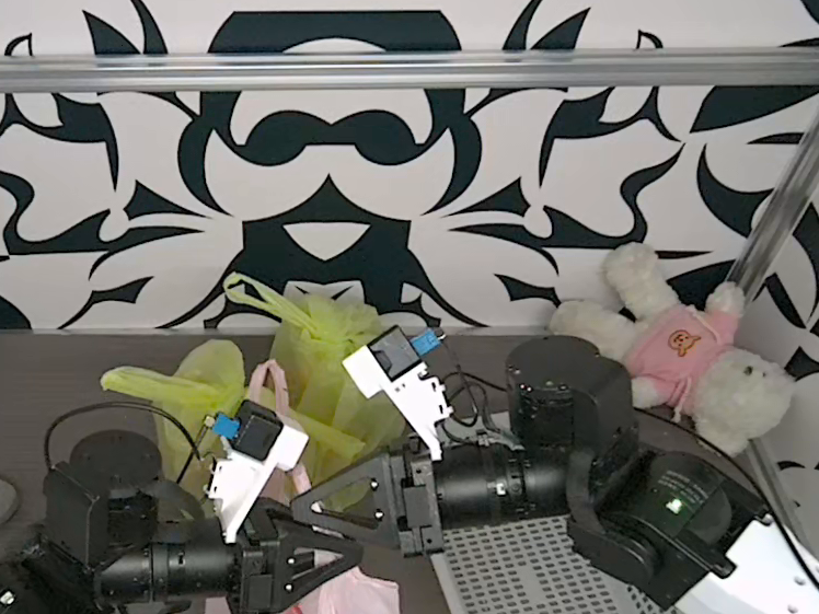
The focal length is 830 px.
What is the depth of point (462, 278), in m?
1.210
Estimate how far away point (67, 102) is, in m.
0.995
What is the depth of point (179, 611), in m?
0.612
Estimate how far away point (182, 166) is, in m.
1.068
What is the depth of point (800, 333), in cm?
108.2
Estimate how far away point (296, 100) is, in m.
0.997
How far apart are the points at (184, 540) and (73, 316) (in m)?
0.762
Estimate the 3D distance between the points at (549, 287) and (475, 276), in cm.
11.3
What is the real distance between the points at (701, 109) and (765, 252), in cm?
24.3
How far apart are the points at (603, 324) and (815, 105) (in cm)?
35.1
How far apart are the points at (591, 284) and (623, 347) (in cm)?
11.3
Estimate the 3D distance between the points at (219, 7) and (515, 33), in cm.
33.2
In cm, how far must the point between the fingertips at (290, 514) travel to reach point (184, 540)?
7.5
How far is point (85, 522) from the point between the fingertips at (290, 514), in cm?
15.2
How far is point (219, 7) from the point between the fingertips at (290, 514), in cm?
61.0
